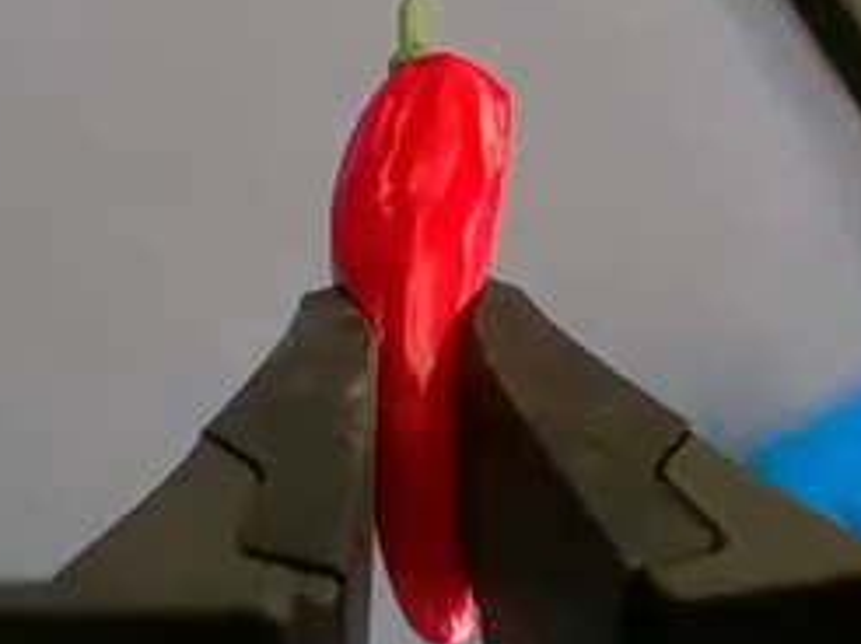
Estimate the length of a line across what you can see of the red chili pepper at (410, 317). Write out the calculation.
Physical size ≈ 4.7 cm
Opposite edges: (392, 579), (430, 55)
Size in the image = √((430 - 392)² + (579 - 55)²) = 525 px
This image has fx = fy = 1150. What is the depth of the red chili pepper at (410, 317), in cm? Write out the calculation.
Depth = focal length · physical size / size in the image = 1150 · 4.7 / 525 = 10.3 cm
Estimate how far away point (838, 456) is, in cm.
23.4
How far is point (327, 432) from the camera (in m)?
0.08
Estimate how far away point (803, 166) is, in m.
0.32
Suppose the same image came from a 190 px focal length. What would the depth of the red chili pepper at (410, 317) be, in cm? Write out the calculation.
Depth = focal length · physical size / size in the image = 190 · 4.7 / 525 = 1.7 cm
